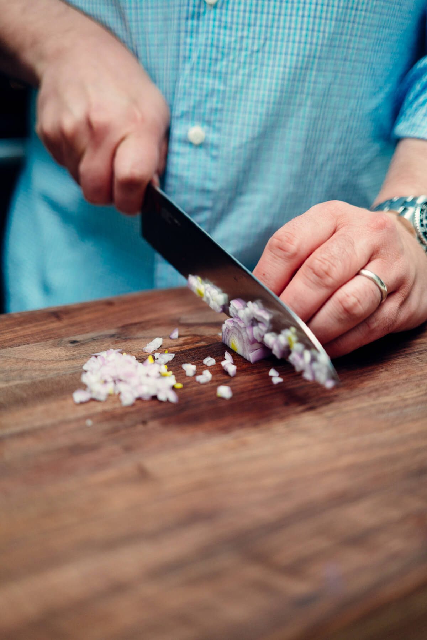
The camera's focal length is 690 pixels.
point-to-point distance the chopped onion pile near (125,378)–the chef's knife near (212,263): 4 inches
